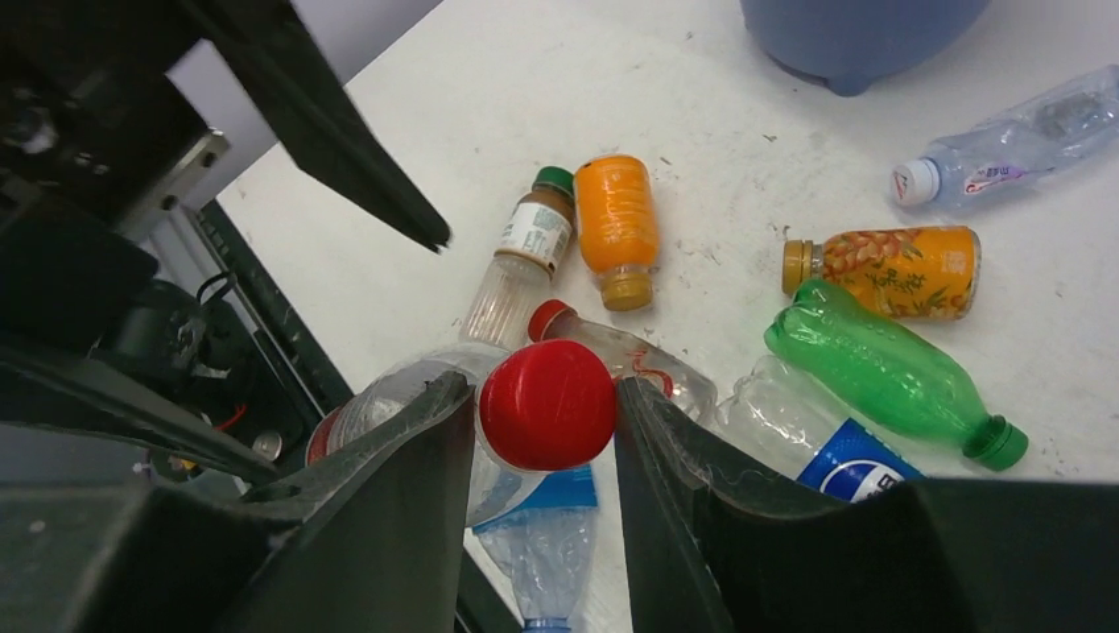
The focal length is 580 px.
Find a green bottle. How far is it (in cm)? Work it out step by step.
Location: (875, 363)
Endpoints: (875, 421), (927, 343)
Span in pixels = sqrt((927 - 875)^2 + (421 - 343)^2) = 94 px
True span: about 5.7 cm
Distance from the camera = focal length * true span / span in pixels = 580 * 5.7 / 94 = 35.2 cm
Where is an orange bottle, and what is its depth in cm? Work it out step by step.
Location: (619, 238)
Endpoints: (611, 156), (625, 310)
Span in pixels = sqrt((625 - 611)^2 + (310 - 156)^2) = 155 px
True span: about 12.1 cm
Distance from the camera = focal length * true span / span in pixels = 580 * 12.1 / 155 = 45.3 cm
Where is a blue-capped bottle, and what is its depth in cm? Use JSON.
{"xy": [787, 422], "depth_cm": 35.2}
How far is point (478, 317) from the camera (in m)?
0.451
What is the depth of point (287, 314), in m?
0.565
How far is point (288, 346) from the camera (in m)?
0.549
